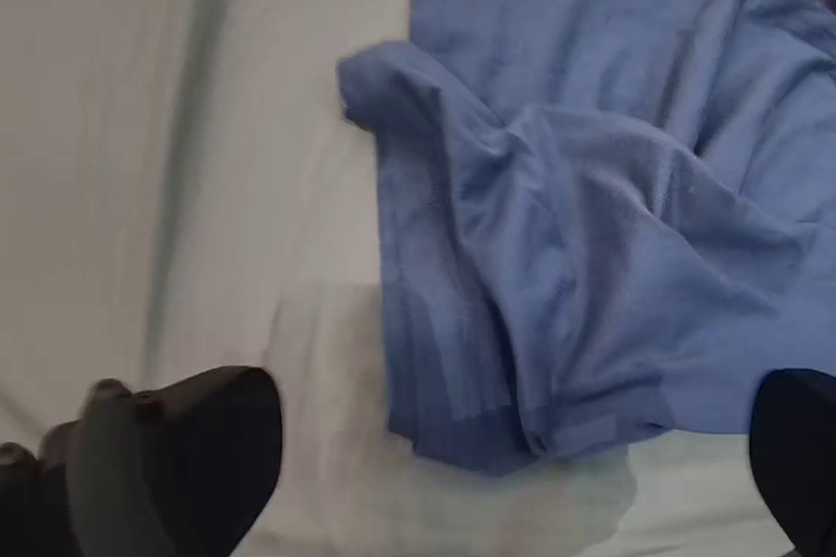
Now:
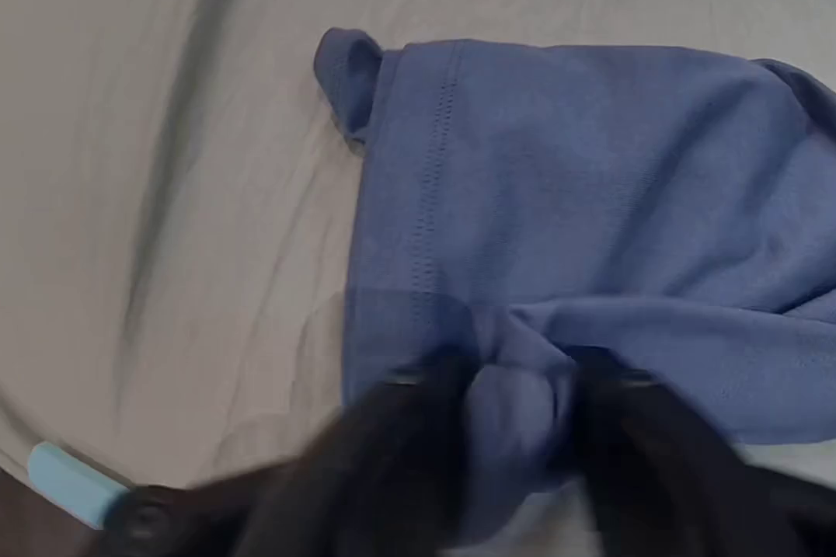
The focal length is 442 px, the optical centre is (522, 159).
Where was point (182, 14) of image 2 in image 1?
[175, 37]
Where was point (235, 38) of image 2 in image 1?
[228, 63]
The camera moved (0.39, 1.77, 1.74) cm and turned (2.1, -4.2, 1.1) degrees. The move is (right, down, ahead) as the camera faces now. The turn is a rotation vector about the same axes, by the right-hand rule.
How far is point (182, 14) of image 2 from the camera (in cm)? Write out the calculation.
Match in image 1: (175, 37)
Lens distortion: too large to triangulate
Estimated depth ≈ 15.1 cm
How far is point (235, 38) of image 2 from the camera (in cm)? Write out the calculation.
Match in image 1: (228, 63)
Lens distortion: too large to triangulate
Estimated depth ≈ 15.7 cm
